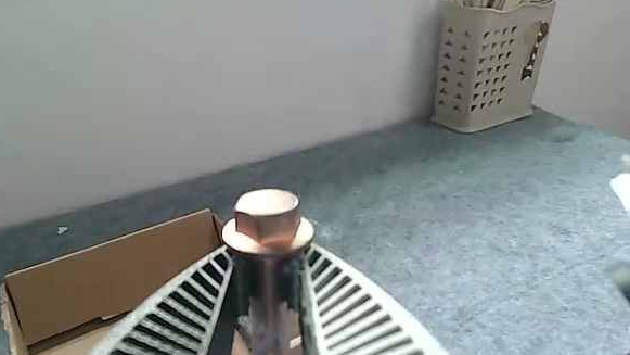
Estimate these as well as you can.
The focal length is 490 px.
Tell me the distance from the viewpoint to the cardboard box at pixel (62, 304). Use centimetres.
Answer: The cardboard box at pixel (62, 304) has a depth from the camera of 33.1 cm.
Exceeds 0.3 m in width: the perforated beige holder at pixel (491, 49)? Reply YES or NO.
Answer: NO
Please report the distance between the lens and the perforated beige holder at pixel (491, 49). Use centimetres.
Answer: The perforated beige holder at pixel (491, 49) appears at a camera distance of 57.9 cm.
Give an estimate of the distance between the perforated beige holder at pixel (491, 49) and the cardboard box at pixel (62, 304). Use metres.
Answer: The perforated beige holder at pixel (491, 49) and the cardboard box at pixel (62, 304) are 0.522 m apart.
